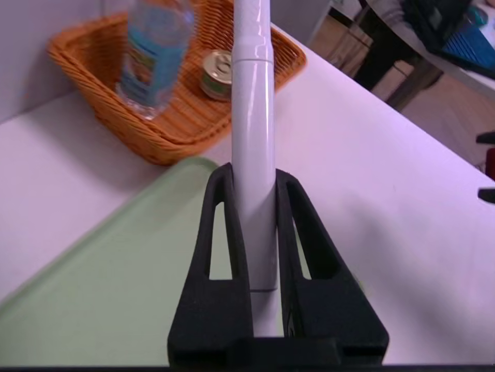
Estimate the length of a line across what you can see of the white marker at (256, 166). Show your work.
Actual size: about 1.6 cm
Edge pixels: (232, 167), (275, 166)
Size in the image = sqrt((275 - 232)^2 + (167 - 166)^2) = 43 px
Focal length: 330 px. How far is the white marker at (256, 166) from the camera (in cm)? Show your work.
Distance from the camera = focal length * actual size / size in the image = 330 * 1.6 / 43 = 12.3 cm
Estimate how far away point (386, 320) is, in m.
0.37
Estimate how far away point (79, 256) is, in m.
0.31
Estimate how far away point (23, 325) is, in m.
0.26
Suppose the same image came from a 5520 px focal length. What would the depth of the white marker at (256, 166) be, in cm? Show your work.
Distance from the camera = focal length * actual size / size in the image = 5520 * 1.6 / 43 = 205.4 cm
